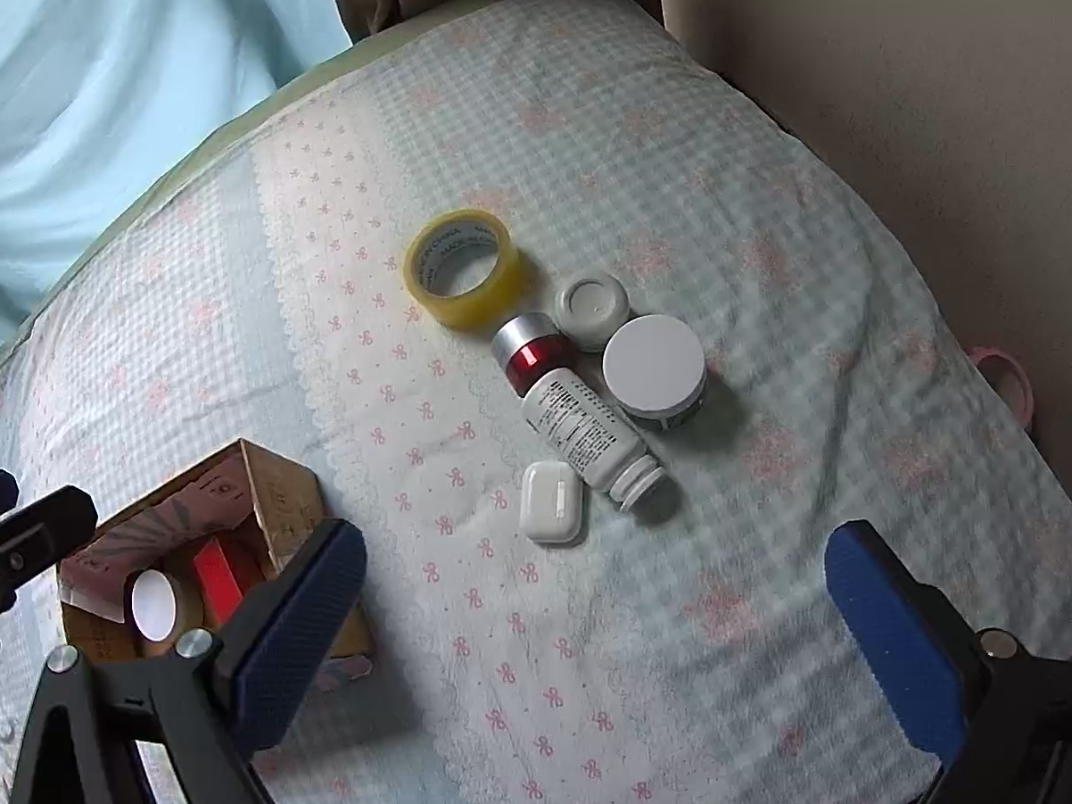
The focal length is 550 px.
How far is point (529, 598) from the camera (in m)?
0.363
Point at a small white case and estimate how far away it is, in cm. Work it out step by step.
Pixel: (548, 486)
Endpoints: (548, 544), (555, 461)
Apparent span = sqrt((555 - 548)^2 + (544 - 461)^2) = 83 px
Physical span: about 5.9 cm
Distance from the camera = focal length * physical span / apparent span = 550 * 5.9 / 83 = 39.1 cm
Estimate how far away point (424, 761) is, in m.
0.319
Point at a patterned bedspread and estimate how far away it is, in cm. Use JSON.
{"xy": [637, 720], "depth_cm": 31.6}
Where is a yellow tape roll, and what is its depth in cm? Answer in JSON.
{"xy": [458, 233], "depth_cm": 46.1}
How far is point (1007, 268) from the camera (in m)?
0.426
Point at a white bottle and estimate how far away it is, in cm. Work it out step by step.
Pixel: (563, 410)
Endpoints: (505, 326), (638, 500)
Apparent span = sqrt((638 - 505)^2 + (500 - 326)^2) = 219 px
Physical span: about 15.5 cm
Distance from the camera = focal length * physical span / apparent span = 550 * 15.5 / 219 = 38.9 cm
